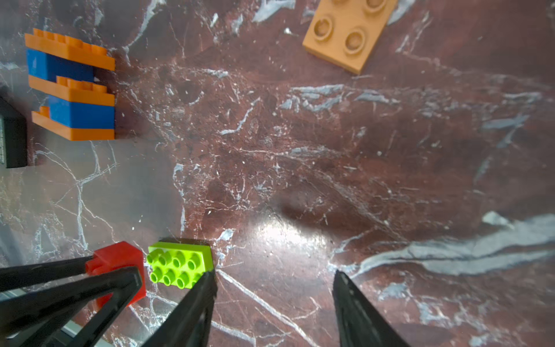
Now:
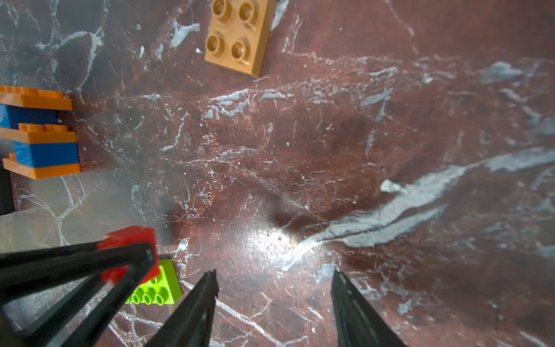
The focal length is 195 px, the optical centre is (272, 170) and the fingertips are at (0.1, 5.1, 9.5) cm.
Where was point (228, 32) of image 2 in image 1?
[342, 18]
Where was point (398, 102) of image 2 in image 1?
[531, 132]
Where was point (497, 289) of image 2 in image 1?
out of view
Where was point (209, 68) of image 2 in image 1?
[297, 54]
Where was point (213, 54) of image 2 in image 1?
[318, 40]
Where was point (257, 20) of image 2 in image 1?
[383, 11]
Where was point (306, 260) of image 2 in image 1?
[372, 275]
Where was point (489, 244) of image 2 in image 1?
out of view
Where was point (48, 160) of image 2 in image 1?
[85, 121]
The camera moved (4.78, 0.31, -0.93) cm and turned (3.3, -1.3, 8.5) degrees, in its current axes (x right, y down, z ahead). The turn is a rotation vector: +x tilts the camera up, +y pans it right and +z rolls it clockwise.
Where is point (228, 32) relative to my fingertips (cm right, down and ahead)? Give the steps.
In image 1: (342, 18)
Lens distortion: small
Without the rotation = (342, 18) rotated by (-3.3, 1.3, -8.5) degrees = (322, 26)
Shift in x = 322 - 228 = 94 px
Pixels from centre = 322 - 272 = 50 px
Depth = (focal length × move right - pixels from centre × move ahead) / shift = (195 × 4.78 - 50 × (-0.93)) / 94 = (932.1 - (-46.5)) / 94 = 978.6 / 94 = 10.4 cm
Right of the camera ≈ -2.4 cm
Down from the camera ≈ -6.8 cm
From the fingertips = (right, down, depth) - fingertips = (-2.4, -6.8, 10.4) - (0.1, 5.1, 9.5) = (-2.5, -11.9, 0.9) cm
Between the fingers? no
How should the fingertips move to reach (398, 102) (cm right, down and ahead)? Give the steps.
In image 1: (531, 132)
Lens distortion: small
Without the rotation = (531, 132) rotated by (-3.3, 1.3, -8.5) degrees = (532, 104)
Shift in x = 532 - 398 = 134 px
Pixels from centre = 532 - 272 = 260 px
Depth = (focal length × move right - pixels from centre × move ahead) / shift = (195 × 4.78 - 260 × (-0.93)) / 134 = (932.1 - (-241.8)) / 134 = 1173.9 / 134 = 8.8 cm
Right of the camera ≈ 5.6 cm
Down from the camera ≈ -2.8 cm
From the fingertips = (right, down, depth) - fingertips = (5.6, -2.8, 8.8) - (0.1, 5.1, 9.5) = (5.5, -7.9, -0.7) cm
Between the fingers? no
